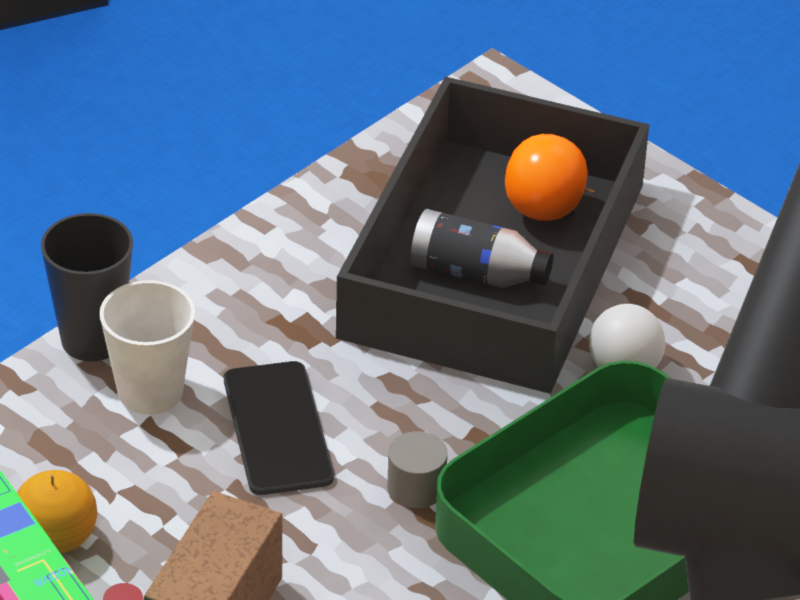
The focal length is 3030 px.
d(the cup at (85,277), the tray at (562,496)):
45 cm.
the phone at (278,428) range from camera:
259 cm.
camera range to the tray at (562,496):
255 cm.
the cup at (85,277) z-depth:
258 cm.
estimated depth of the cylinder at (415,468):
252 cm.
point (93,235) depth estimate:
264 cm.
